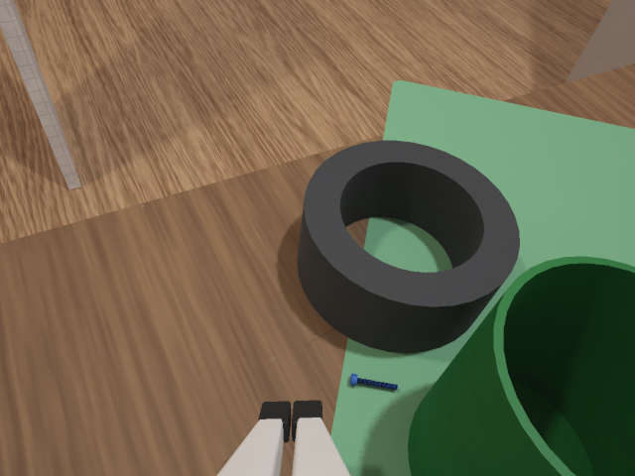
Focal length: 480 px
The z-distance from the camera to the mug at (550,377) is 230 millimetres.
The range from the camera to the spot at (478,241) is 253 millimetres.
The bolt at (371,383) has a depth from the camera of 237 millimetres.
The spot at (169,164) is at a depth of 1351 millimetres.
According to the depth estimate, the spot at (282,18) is 1921 millimetres from the camera.
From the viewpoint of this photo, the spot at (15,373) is 226 millimetres away.
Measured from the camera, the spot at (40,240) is 273 millimetres away.
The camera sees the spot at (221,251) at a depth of 282 millimetres.
